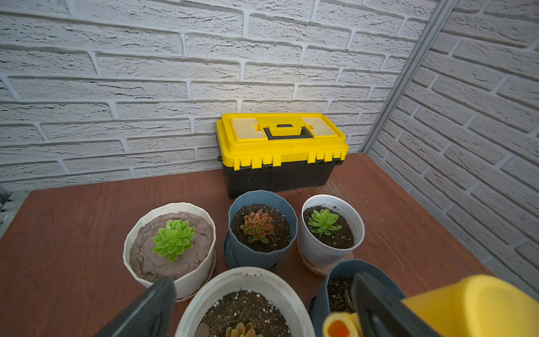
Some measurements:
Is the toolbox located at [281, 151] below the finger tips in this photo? No.
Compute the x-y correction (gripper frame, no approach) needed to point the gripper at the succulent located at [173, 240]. Left by 6.0 inches, down by 5.7 inches.
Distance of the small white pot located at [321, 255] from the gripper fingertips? Around 12.7 inches.
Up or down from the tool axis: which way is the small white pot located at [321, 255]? Down.
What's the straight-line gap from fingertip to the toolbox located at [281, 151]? Around 15.9 inches.
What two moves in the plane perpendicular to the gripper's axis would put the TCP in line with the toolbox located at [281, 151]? Right by 1.7 inches, down by 3.3 inches.
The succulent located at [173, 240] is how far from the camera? Around 12.3 inches.
